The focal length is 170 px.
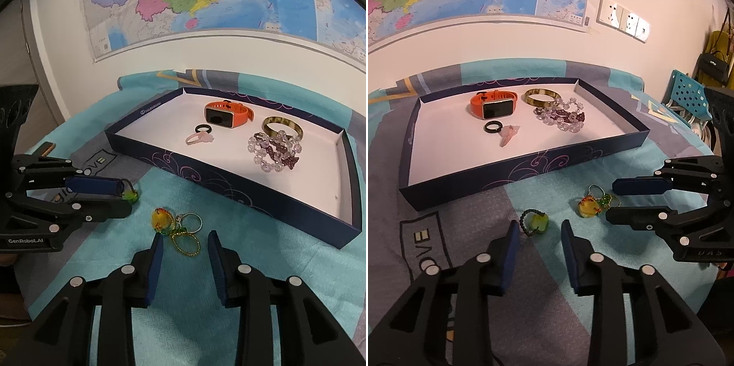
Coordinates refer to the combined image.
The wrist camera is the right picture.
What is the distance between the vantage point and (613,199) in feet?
0.540

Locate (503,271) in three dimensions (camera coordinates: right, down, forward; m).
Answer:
(-0.021, 0.041, 0.070)

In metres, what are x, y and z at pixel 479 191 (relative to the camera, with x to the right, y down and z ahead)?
(-0.061, 0.007, 0.140)

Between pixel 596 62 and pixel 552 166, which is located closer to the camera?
pixel 552 166

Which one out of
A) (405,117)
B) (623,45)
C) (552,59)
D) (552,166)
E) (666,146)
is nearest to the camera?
(552,166)

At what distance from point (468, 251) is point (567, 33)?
1.580 feet

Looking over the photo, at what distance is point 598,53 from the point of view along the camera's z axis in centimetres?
39.2

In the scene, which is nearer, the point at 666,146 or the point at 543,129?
the point at 543,129

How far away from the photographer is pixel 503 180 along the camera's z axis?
145mm

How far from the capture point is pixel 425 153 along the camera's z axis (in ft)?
0.503

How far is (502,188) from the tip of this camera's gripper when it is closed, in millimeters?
48

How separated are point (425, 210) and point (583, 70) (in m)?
0.480

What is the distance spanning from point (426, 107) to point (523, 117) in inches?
6.15

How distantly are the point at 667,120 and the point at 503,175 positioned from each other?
443 millimetres

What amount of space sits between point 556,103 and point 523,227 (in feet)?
0.643

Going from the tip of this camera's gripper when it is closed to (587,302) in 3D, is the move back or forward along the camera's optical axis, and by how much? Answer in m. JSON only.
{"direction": "back", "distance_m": 0.029}

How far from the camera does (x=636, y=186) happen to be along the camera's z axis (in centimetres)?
15.5

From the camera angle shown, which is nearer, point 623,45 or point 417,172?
point 417,172

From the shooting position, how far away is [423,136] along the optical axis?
0.170 metres

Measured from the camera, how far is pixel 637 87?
1.727ft

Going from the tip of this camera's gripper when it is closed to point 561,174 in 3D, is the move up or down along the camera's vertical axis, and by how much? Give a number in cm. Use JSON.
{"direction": "up", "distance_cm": 4.2}

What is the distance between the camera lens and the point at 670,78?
617 millimetres

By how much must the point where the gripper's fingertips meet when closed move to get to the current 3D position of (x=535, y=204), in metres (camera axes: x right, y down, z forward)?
(-0.005, -0.015, 0.016)

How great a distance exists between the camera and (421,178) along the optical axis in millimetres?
133

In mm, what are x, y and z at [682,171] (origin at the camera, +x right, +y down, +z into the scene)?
(128, -10, 132)

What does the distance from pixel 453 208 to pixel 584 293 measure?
118 mm

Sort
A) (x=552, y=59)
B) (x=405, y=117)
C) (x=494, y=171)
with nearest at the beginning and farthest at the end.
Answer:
1. (x=494, y=171)
2. (x=405, y=117)
3. (x=552, y=59)
